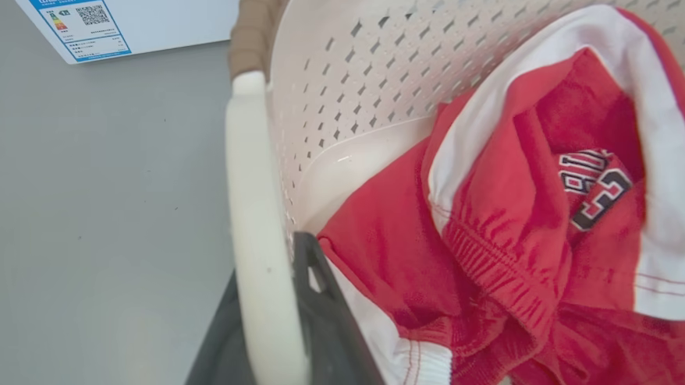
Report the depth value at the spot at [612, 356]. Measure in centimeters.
The depth is 19.2 cm.
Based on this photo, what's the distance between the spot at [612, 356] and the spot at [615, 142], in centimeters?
Estimated: 10.7 cm.
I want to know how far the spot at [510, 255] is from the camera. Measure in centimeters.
Close to 17.8 cm.
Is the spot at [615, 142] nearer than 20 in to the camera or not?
yep
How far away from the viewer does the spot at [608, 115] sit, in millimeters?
212 mm.
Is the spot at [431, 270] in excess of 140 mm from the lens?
yep
